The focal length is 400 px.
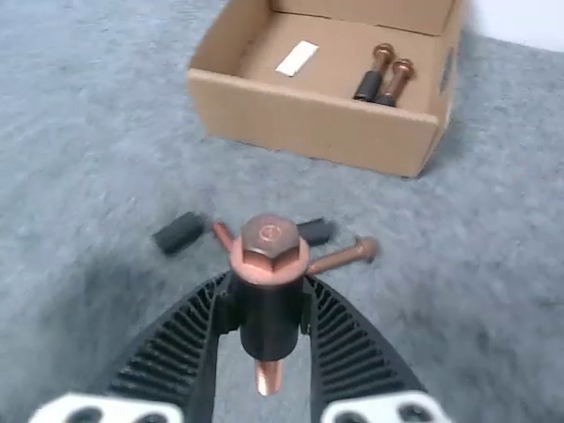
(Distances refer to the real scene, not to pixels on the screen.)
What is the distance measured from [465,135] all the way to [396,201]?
0.09 m

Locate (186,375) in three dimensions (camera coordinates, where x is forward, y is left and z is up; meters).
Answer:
(0.085, 0.022, -0.035)

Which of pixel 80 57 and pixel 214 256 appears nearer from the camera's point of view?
pixel 214 256

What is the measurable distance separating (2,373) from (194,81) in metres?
0.24

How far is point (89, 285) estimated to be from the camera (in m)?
0.28

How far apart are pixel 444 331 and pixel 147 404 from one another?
232mm

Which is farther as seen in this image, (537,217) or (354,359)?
(537,217)

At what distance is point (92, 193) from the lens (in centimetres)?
32.2

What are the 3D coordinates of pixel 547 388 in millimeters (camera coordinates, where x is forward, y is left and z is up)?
(244, -158, -108)

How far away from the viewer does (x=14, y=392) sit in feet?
0.82

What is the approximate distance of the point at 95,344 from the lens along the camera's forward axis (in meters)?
0.27

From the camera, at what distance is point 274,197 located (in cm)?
31.5

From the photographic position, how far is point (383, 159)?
0.30 meters

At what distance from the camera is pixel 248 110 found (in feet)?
0.99

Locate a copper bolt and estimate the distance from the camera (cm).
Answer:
[269, 248], 10.7 cm

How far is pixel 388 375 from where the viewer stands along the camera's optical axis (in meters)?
0.09

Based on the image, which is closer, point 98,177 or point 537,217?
point 537,217

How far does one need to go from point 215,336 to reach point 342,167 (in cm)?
24.0
